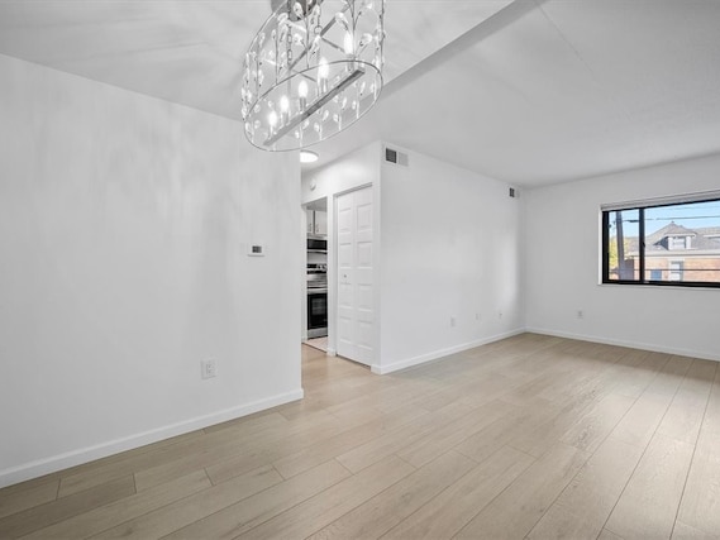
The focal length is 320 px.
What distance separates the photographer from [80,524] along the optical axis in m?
1.53

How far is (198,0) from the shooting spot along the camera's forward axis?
147cm

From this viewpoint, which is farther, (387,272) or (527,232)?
(527,232)

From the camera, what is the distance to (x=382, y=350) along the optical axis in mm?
3483

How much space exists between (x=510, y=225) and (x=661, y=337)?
248 cm

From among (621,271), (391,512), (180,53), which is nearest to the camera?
(391,512)

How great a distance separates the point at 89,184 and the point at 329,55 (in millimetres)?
1670

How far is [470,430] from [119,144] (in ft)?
10.0

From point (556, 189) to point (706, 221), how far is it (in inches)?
73.0

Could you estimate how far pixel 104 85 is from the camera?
2118 mm

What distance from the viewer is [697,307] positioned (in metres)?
3.88

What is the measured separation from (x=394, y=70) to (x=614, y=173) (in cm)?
427

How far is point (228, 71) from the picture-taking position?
2007 mm

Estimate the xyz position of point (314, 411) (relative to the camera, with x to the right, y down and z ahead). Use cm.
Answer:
(-36, 115, 262)

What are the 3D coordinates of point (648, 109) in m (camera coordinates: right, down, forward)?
(2.48, -1.38, 2.67)

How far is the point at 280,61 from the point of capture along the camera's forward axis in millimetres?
1499

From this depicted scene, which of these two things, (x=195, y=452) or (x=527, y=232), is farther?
(x=527, y=232)

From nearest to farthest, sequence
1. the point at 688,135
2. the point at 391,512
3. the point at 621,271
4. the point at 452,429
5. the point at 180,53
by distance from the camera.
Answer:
the point at 391,512 → the point at 180,53 → the point at 452,429 → the point at 688,135 → the point at 621,271

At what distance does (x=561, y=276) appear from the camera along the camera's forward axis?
201 inches

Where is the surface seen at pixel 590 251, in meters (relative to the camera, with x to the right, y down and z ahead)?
(3.51, -0.29, 4.76)

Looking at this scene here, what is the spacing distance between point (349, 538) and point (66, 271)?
7.04ft

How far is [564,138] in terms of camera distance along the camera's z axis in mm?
3311
